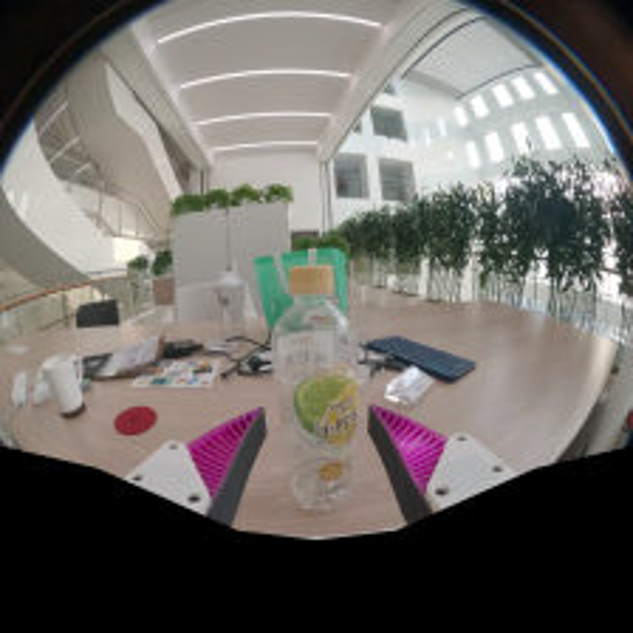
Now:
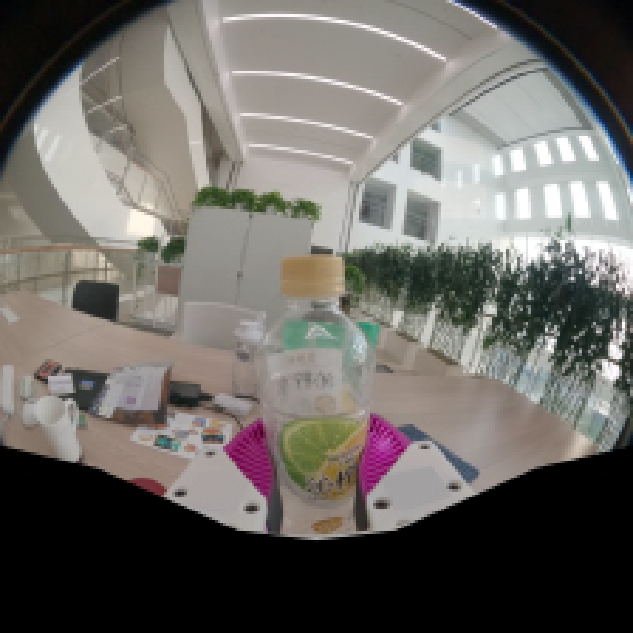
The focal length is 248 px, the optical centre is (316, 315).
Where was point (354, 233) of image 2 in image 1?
[335, 210]
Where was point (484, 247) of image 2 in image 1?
[457, 188]
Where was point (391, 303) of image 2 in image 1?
[382, 265]
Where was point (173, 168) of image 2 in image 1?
[145, 190]
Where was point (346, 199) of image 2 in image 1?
[319, 179]
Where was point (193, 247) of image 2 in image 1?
[179, 254]
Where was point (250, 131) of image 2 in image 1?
[210, 137]
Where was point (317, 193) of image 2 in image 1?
[289, 179]
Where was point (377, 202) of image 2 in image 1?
[351, 175]
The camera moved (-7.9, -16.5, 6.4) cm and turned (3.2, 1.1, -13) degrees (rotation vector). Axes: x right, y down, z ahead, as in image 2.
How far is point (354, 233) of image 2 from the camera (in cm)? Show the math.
In image 1: (335, 210)
Lens distortion: too large to triangulate
Depth ≈ 702.6 cm
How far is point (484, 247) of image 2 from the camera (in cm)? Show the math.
In image 1: (457, 188)
Lens distortion: too large to triangulate
Depth ≈ 236.5 cm
